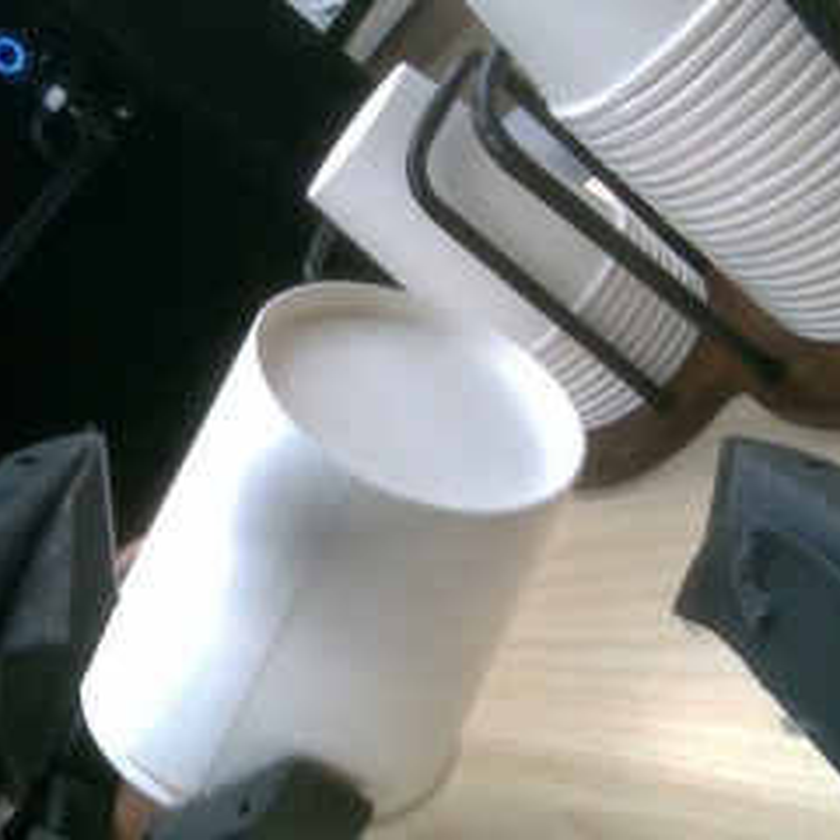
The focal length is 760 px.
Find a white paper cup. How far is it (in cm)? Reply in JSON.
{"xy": [355, 523], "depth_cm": 10.3}
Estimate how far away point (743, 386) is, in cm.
23.2
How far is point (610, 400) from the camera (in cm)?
26.4
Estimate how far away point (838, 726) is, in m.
0.07
